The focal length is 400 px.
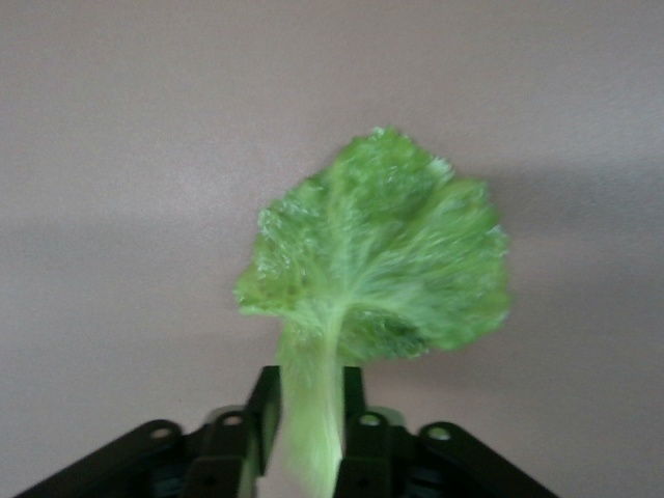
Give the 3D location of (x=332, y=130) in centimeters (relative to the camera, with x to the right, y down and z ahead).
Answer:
(-0.1, -6.0, 19.4)

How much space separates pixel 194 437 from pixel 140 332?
0.12 metres

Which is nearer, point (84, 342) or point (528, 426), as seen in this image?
point (528, 426)

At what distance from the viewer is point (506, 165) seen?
187 millimetres

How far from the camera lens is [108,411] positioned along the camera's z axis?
0.763 feet

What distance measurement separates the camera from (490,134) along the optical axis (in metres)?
0.19

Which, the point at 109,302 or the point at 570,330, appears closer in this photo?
the point at 570,330

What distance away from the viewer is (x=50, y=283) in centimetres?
22.5

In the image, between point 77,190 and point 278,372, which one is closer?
point 278,372

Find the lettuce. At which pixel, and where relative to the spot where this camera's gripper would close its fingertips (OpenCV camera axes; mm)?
(379, 255), offset (29, -61, 7)

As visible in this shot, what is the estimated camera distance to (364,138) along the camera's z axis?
188mm

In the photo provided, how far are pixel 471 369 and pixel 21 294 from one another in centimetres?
25.1

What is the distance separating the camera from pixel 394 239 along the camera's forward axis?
0.17 metres

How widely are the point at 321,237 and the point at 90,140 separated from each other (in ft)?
0.45

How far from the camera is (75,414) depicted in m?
0.24

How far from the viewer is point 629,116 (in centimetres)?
17.8

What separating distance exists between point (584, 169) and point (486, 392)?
4.57 inches

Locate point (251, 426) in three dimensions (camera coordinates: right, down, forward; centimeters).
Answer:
(-2.4, 5.0, 11.6)
